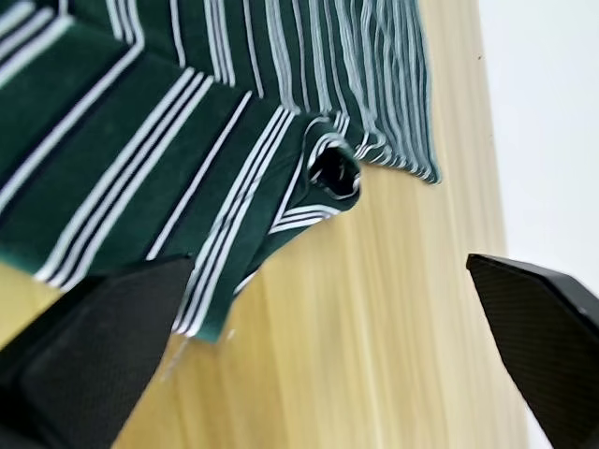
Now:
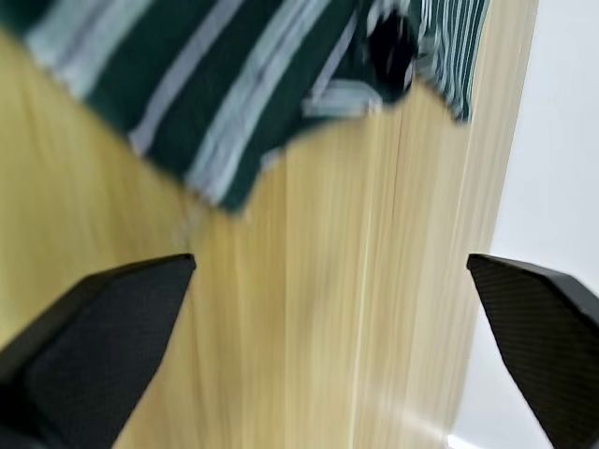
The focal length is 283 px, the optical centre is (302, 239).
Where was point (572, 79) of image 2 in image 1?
[526, 96]
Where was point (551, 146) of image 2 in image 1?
[528, 159]
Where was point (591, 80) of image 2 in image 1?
[545, 92]
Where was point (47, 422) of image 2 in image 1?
on the gripper
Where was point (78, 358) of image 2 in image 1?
on the gripper
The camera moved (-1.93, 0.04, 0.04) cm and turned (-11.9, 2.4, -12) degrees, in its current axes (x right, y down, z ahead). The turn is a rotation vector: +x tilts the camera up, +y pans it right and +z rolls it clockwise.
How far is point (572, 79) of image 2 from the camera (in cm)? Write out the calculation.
Match in image 1: (526, 96)
Lens distortion: small
Corrected for the turn = (526, 96) rotated by (11.9, -2.4, 12) degrees = (565, 76)
Disparity in x = 565 - 572 = -7 px, too small to triangulate
Depth by eye ≈ 48.3 cm
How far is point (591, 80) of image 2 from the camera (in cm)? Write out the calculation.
Match in image 1: (545, 92)
Lens distortion: too large to triangulate
Depth by eye ≈ 47.0 cm
